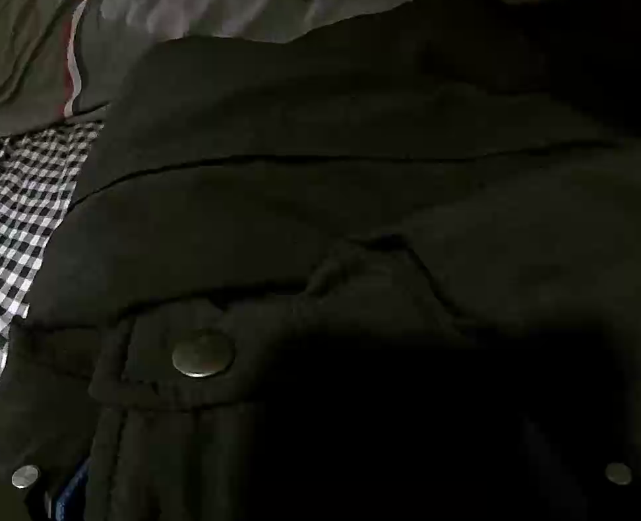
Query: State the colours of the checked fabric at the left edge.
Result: The checked fabric is black and white.
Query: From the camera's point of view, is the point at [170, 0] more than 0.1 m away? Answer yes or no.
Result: yes
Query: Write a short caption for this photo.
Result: A dark padded garment with metal snaps lies beside other pieces of fabric in low light.
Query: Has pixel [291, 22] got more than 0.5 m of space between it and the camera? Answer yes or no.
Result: no
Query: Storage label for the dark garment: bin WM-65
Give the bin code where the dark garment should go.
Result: The dark garment should go in bin WM-65.
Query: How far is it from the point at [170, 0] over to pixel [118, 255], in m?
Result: 0.246 m
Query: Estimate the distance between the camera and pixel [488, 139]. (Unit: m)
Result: Estimated at 0.121 m.
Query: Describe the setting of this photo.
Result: It is a dimly lit close-up of several fabric items lying together, with deep shadow over part of the view.
